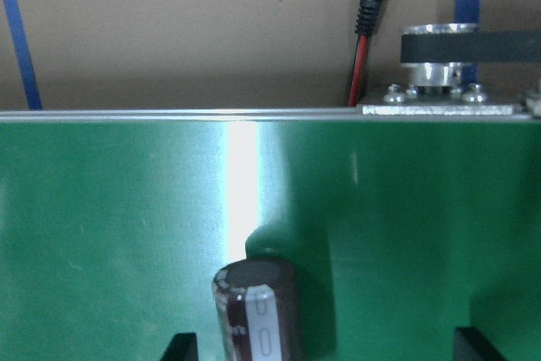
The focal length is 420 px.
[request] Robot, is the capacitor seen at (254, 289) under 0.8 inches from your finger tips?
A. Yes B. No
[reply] B
